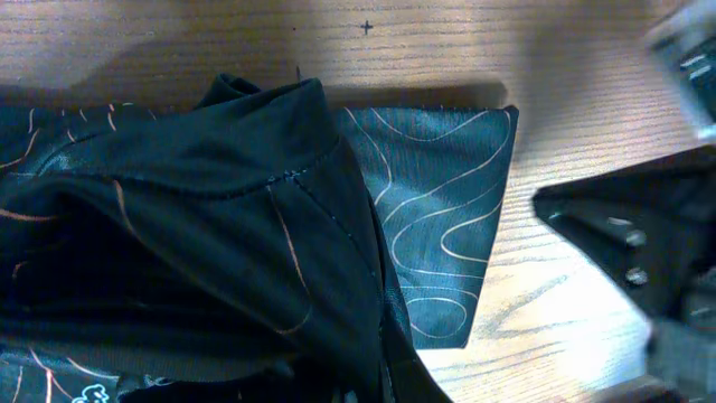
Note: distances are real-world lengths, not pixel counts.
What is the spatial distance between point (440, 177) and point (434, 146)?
0.017 metres

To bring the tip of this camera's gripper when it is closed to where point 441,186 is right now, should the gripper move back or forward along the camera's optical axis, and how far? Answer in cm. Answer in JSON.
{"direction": "forward", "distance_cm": 10.0}

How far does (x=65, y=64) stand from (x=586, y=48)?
25.8 centimetres

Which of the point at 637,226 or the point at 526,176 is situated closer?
the point at 637,226

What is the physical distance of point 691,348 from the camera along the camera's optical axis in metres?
0.123

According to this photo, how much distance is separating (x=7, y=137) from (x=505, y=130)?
218 mm

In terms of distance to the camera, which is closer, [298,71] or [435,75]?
[298,71]

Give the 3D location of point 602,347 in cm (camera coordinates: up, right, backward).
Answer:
(-13.7, 22.6, -33.7)

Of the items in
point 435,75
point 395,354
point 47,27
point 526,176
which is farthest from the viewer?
point 526,176

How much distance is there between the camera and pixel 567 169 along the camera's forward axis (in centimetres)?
24.0

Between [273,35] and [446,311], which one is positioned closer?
[273,35]

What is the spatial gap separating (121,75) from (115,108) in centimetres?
1.3

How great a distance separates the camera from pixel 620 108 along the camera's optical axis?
234 millimetres

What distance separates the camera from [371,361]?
7.7 centimetres

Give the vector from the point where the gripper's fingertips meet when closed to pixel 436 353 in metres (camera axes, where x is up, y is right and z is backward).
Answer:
(-0.079, 0.057, -0.174)

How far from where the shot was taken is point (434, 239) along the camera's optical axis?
0.689ft

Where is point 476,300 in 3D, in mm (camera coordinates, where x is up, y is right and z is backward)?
(-65, 75, -239)

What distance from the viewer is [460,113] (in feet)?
0.603

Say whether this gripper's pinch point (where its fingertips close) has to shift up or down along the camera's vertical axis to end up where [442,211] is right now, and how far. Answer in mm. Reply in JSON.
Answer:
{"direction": "up", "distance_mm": 29}

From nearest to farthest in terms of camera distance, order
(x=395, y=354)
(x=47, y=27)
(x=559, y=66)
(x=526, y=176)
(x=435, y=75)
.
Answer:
(x=395, y=354) < (x=47, y=27) < (x=435, y=75) < (x=559, y=66) < (x=526, y=176)

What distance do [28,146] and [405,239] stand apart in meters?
0.171

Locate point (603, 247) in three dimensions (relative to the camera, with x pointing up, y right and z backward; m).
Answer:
(-0.021, 0.113, -0.168)

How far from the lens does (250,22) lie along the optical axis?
153mm

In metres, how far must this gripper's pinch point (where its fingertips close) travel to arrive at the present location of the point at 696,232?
0.122

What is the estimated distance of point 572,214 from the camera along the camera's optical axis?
0.179 metres

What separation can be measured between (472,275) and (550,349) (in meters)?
0.150

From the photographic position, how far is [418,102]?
0.190 m
